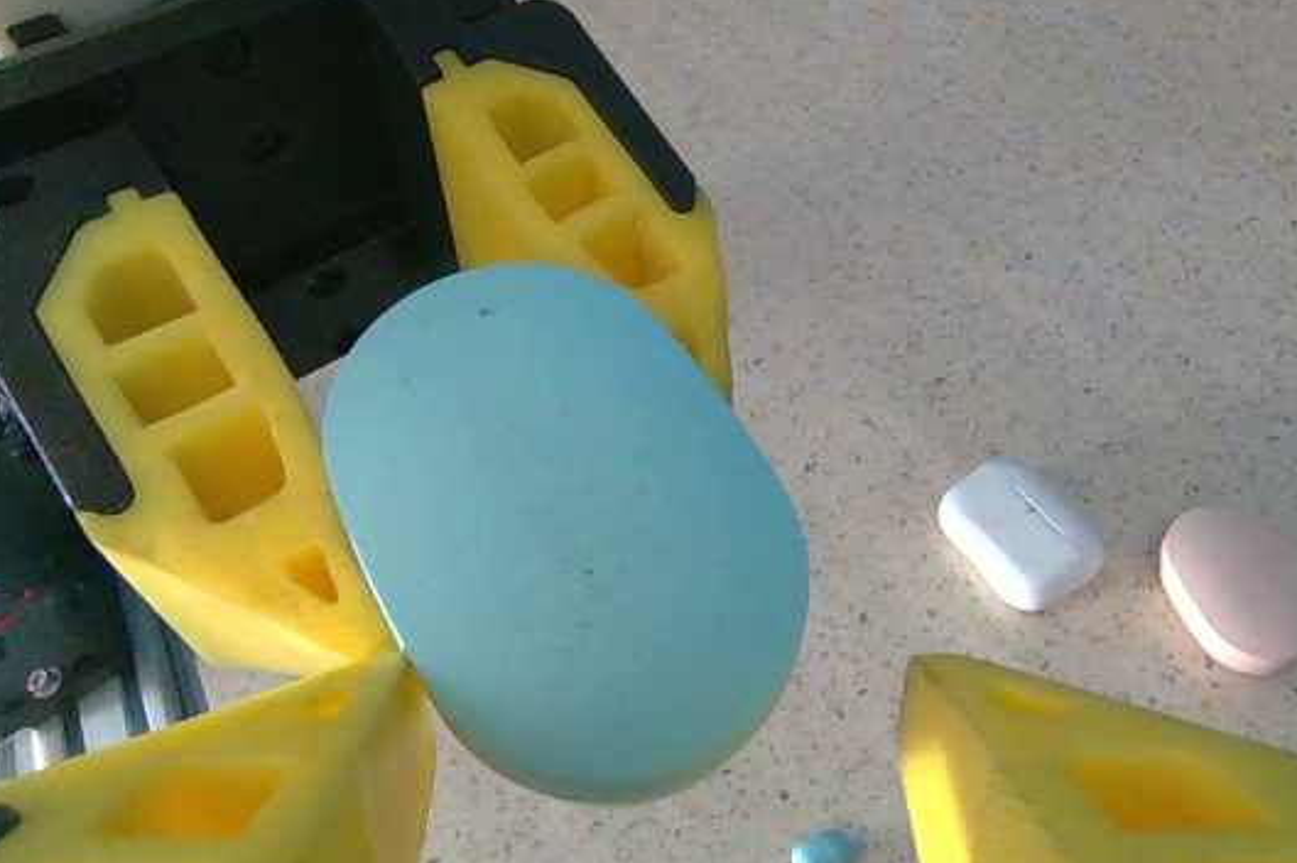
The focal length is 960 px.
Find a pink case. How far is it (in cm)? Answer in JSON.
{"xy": [1239, 589], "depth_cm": 33.4}
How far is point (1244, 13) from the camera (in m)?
0.534
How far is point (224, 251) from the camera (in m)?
0.146
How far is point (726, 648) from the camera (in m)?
0.088
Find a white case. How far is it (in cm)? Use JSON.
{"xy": [1021, 535], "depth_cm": 36.8}
